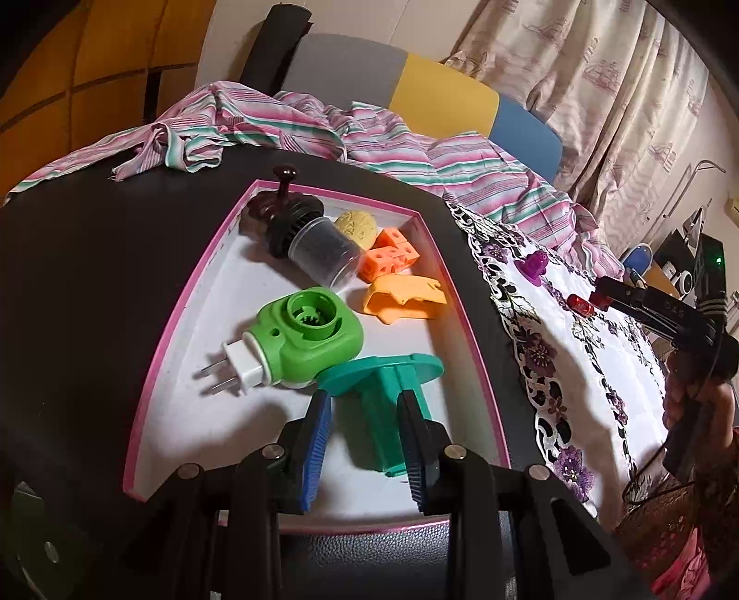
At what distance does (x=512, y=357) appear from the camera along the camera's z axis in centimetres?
24.6

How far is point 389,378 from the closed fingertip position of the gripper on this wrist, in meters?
0.02

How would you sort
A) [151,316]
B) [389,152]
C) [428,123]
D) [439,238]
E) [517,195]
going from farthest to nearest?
[428,123] → [517,195] → [389,152] → [439,238] → [151,316]

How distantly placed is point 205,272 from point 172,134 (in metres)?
0.30

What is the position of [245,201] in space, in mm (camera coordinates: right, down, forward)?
(-114, -115, 239)

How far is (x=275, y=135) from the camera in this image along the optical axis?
409 millimetres

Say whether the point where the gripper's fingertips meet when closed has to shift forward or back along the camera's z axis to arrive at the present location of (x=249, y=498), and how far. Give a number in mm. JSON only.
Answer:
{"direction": "back", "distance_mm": 77}

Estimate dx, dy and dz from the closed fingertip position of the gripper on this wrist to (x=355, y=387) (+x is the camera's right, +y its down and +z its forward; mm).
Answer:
(-4, 0, 20)

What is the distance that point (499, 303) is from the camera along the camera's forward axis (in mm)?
303

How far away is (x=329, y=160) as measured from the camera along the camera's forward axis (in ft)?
1.44

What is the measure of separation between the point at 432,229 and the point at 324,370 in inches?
11.41

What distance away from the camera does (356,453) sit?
145mm

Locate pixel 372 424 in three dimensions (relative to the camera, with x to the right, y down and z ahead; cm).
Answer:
(0.4, 5.2, 13.7)

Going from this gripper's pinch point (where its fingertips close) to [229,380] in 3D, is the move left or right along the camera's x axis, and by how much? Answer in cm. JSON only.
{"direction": "left", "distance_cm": 7.0}

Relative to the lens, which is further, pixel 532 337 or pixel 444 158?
pixel 444 158

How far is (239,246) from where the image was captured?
225 millimetres

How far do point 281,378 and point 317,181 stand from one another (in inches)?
12.57

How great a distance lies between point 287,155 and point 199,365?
40.9 centimetres

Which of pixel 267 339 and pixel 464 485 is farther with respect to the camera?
pixel 267 339

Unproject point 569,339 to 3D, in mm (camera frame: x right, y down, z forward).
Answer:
(278, 23, 311)

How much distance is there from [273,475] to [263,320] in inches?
3.67

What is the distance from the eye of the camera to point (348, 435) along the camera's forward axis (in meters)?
0.15

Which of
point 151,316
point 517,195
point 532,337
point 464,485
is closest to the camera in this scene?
point 464,485

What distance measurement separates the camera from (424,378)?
6.46 inches

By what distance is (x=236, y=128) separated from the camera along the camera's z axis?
0.38 m

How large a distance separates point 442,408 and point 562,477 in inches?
5.39
